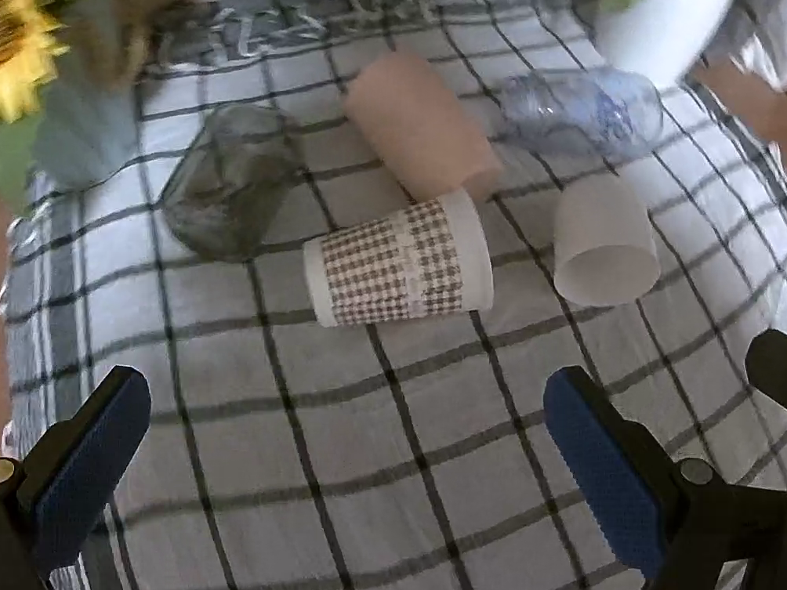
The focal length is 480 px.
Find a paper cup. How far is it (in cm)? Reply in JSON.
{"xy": [411, 264], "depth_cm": 24.0}
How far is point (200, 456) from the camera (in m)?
0.238
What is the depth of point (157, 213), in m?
0.333
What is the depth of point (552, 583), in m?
0.191
